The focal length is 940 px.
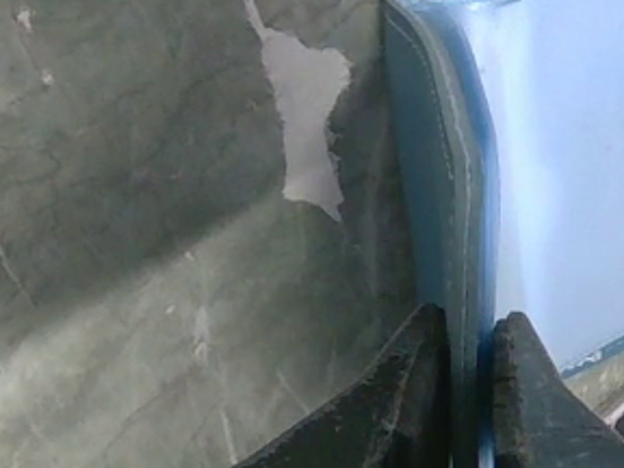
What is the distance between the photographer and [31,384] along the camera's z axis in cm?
16.4

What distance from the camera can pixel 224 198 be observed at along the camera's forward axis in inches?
6.63

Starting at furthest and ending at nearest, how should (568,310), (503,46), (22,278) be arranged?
(568,310) > (503,46) > (22,278)

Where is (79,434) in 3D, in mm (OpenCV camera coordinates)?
(-38, 34, 172)

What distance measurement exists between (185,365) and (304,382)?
1.07 inches

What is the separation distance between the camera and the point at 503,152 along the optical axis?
190 millimetres

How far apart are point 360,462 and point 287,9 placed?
0.310 feet

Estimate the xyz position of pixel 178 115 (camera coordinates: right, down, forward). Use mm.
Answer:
(-20, -19, 159)

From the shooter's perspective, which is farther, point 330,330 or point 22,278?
point 330,330

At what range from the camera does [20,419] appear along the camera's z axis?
165 mm

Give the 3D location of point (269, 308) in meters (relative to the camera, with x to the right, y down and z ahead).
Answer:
(-0.007, 0.014, 0.182)

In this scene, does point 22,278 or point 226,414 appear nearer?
point 22,278

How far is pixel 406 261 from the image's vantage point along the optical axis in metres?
0.195

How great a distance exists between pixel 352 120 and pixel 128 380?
6.0cm

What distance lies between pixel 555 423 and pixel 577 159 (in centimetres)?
11.9

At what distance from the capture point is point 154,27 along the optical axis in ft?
0.495

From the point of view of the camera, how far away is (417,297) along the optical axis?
7.91 inches

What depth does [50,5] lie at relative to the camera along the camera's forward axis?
5.61 inches

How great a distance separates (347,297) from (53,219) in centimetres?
6.1

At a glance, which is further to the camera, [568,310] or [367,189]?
[568,310]

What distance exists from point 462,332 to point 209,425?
0.230ft

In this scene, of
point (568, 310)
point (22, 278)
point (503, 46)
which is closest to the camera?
point (22, 278)

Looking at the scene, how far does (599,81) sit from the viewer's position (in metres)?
0.196
